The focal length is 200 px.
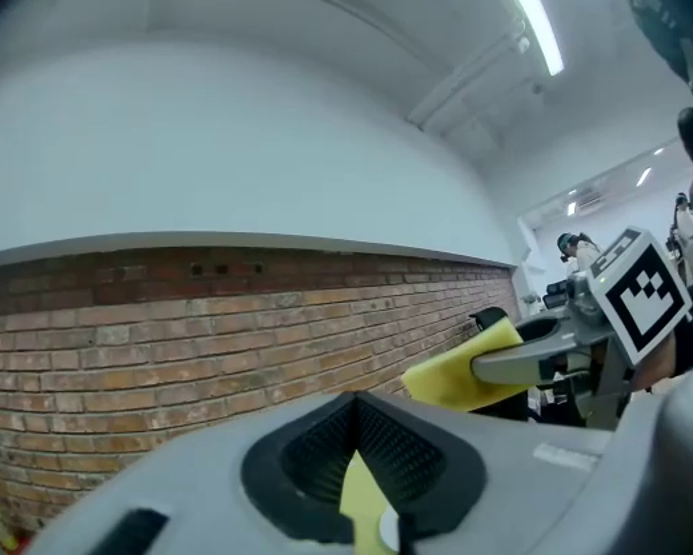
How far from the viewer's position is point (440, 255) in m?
1.098

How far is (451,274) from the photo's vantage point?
129.6cm

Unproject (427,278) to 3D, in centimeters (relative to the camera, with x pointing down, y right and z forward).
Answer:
(-0.1, 46.7, 112.2)

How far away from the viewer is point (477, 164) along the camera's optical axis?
8.535 ft

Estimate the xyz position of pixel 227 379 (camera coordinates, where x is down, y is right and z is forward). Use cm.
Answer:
(28.3, -34.1, 47.9)

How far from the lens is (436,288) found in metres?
1.141

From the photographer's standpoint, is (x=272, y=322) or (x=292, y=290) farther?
(x=292, y=290)

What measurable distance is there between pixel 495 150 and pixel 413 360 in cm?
327.0

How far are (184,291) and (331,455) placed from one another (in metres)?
0.632

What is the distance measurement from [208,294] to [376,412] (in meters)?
0.620

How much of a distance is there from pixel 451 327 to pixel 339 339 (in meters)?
0.778

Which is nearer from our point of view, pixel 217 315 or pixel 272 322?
pixel 217 315

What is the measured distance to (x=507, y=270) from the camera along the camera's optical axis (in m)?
2.242

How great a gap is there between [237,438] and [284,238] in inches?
23.09

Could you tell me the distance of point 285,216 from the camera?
597 mm

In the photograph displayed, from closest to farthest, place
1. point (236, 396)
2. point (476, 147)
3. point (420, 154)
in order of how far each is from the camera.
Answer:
point (236, 396) → point (420, 154) → point (476, 147)

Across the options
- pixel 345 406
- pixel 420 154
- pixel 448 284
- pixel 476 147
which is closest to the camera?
pixel 345 406

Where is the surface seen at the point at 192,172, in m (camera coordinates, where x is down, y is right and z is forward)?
(-0.315, -0.447, 0.478)

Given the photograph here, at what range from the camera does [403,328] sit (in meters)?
0.894

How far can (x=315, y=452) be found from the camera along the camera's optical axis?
0.065 meters

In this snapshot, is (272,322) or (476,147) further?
(476,147)

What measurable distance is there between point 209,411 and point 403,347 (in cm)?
77.3

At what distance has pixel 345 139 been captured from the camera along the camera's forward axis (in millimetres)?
918
